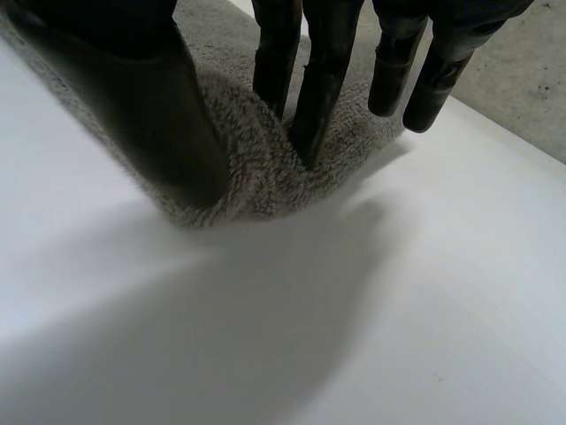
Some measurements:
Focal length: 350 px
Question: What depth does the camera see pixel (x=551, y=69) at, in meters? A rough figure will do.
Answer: Somewhere near 0.52 meters.

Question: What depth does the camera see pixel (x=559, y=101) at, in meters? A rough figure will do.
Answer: Somewhere near 0.53 meters.

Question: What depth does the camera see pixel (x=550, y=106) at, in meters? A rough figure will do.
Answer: Somewhere near 0.54 meters.

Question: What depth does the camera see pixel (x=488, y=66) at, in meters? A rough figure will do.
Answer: Somewhere near 0.57 meters.

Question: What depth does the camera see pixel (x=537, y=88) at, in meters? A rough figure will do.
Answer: Somewhere near 0.54 meters.

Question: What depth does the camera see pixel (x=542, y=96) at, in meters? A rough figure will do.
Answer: Somewhere near 0.54 meters.

